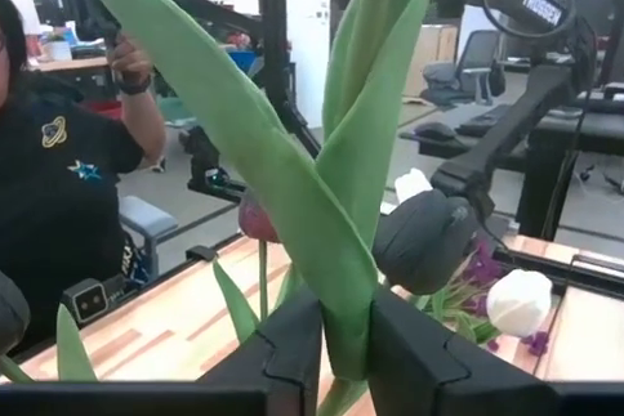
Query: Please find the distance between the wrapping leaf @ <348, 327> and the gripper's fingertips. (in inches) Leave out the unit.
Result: 0.6
